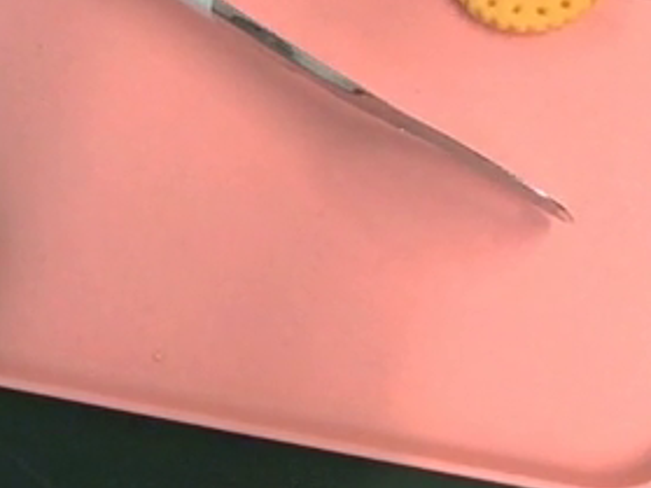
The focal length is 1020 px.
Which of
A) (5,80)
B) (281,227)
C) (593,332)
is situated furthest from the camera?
(5,80)

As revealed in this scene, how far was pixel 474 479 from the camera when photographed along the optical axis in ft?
0.907

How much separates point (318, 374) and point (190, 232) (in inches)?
2.16

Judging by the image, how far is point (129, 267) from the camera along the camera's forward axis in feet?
0.986

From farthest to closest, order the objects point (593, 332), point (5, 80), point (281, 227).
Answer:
point (5, 80), point (281, 227), point (593, 332)

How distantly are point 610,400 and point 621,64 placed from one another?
9.3 cm

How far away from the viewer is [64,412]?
0.303 m

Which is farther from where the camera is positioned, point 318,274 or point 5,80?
point 5,80

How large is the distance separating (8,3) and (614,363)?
0.208 m

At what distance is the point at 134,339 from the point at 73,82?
0.257ft

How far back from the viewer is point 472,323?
0.913 feet

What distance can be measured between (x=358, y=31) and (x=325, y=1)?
14 millimetres

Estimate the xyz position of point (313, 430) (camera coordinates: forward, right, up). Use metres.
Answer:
(0.285, -0.002, -0.051)

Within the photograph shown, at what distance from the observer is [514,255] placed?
0.277 m

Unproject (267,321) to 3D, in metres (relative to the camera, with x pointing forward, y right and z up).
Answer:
(0.290, -0.015, -0.021)

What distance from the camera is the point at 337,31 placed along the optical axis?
0.294 metres

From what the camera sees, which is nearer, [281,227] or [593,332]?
[593,332]

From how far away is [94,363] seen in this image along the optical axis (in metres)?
0.300

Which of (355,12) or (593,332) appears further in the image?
(355,12)

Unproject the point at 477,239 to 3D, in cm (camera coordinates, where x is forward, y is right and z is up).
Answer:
(28.0, 4.2, 0.1)

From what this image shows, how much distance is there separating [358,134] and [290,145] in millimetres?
20

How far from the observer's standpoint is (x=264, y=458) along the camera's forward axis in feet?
0.950

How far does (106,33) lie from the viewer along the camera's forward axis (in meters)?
0.309
